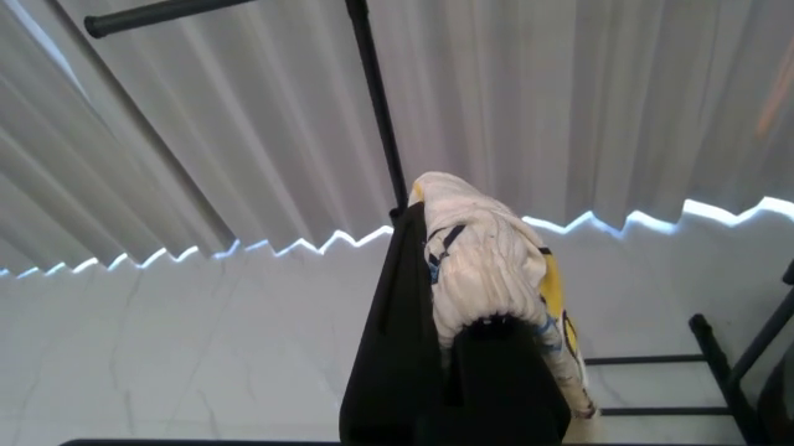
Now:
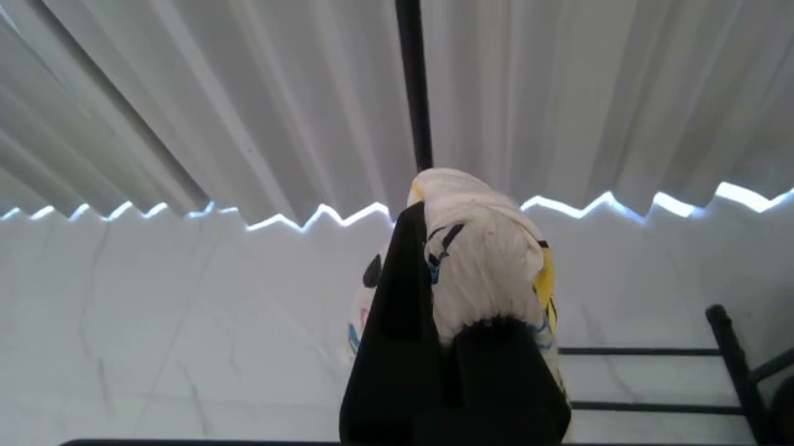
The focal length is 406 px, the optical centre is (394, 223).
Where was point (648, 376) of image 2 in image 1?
[636, 382]
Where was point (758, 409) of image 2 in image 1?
[743, 407]
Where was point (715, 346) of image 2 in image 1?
[699, 352]
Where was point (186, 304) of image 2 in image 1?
[208, 337]
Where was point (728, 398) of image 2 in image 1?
[715, 400]
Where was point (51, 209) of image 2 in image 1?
[94, 261]
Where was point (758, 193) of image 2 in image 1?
[724, 210]
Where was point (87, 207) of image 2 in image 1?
[125, 256]
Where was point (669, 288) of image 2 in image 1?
[652, 302]
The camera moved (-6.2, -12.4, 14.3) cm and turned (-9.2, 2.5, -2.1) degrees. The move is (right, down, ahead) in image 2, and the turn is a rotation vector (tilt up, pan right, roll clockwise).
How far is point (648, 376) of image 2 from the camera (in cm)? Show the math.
Same point in image 1: (636, 382)
Lens distortion: small
Without the rotation = (636, 382) rotated by (9.2, -2.5, 2.1) degrees = (597, 316)
Disparity in y = 316 - 376 = -60 px
Pixels from centre = 316 - 223 = 93 px
Depth = (focal length × move down - pixels from centre × move ahead) / disparity = (406 × (-12.4) - 93 × 14.3) / (-60) = (-5034.4 - 1329.9) / (-60) = -6364.3 / (-60) = 106.1 cm
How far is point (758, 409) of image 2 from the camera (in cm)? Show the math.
Same point in image 1: (743, 407)
Lens distortion: small
Without the rotation = (743, 407) rotated by (9.2, -2.5, 2.1) degrees = (690, 339)
Disparity in y = 339 - 409 = -70 px
Pixels from centre = 339 - 223 = 116 px
Depth = (focal length × move down - pixels from centre × move ahead) / disparity = (406 × (-12.4) - 116 × 14.3) / (-70) = (-5034.4 - 1658.8) / (-70) = -6693.2 / (-70) = 95.6 cm
